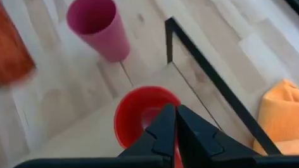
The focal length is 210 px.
does the tool need to go right to center on the mug @ 145,116
Answer in JSON.

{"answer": false}

Where is the mug @ 145,116 vertically relative to where my hand is pointing, in the wrist camera image in cm? Answer in JSON. Count down as positive.

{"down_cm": 11.9}

If we only count the gripper's forward direction, how far is the mug @ 145,116 from the fingertips in cm? Answer in JSON.

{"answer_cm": 19.2}

